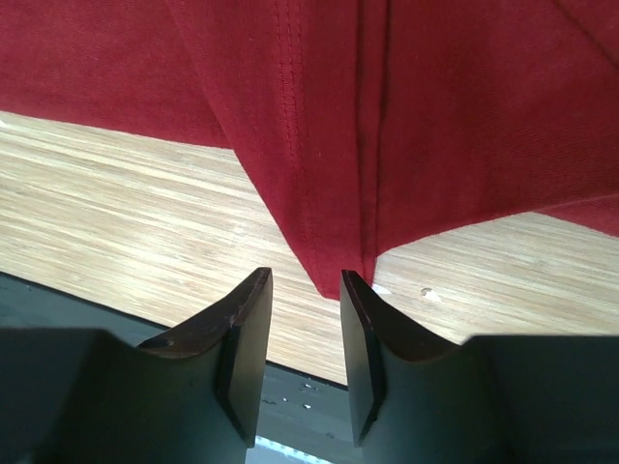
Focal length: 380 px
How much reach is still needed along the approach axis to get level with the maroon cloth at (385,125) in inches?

1.3 inches

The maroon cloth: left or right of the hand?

right

